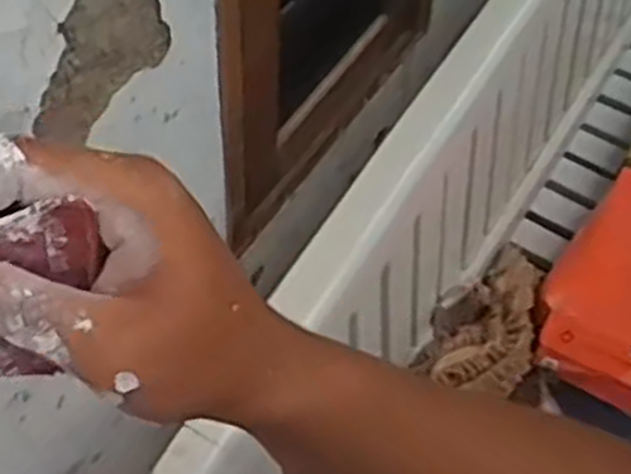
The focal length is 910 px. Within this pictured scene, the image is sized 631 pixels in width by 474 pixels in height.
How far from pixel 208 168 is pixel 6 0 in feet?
1.27

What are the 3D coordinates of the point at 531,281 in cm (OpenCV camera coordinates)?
(26.9, 5.5, 118.3)

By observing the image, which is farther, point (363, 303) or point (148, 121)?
point (363, 303)

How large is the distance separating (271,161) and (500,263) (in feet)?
1.12

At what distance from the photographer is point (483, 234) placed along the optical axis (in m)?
1.18

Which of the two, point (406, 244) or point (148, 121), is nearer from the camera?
point (148, 121)

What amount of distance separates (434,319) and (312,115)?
28.9cm

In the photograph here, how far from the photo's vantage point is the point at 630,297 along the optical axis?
112.1 centimetres

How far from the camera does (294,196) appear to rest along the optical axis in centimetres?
122.1

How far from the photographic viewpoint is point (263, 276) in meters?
1.22

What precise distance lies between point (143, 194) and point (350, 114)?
3.252ft

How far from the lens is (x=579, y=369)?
1097mm

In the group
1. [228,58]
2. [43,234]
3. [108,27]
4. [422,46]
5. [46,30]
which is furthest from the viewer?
[422,46]

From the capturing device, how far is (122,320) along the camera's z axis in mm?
269

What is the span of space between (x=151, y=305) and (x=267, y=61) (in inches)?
26.61

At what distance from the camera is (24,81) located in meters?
0.57

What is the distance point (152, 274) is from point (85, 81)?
40.8cm

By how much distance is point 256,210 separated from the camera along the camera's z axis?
109.8 cm

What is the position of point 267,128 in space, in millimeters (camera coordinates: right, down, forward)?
(-55, -123, 1028)

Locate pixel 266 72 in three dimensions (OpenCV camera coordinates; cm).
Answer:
(-5.1, -16.8, 93.2)

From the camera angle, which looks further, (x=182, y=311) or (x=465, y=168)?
(x=465, y=168)

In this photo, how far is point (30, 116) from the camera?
23.40 inches

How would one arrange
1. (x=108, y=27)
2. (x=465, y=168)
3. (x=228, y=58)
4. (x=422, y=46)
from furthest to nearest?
(x=422, y=46) → (x=465, y=168) → (x=228, y=58) → (x=108, y=27)
